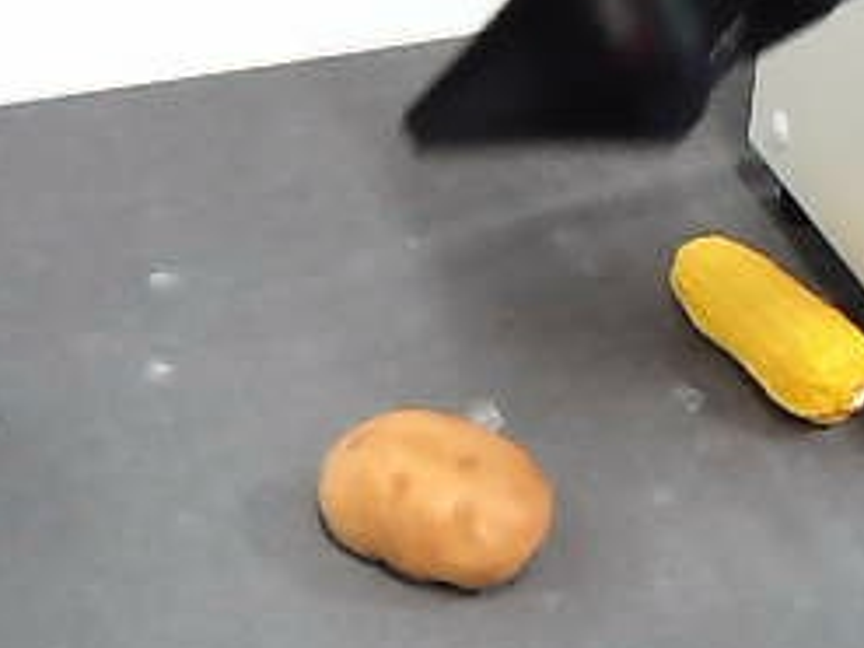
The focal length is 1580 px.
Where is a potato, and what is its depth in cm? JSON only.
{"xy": [428, 495], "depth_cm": 56.6}
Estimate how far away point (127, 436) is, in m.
0.66
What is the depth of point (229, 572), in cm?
60.6
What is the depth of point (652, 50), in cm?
45.0
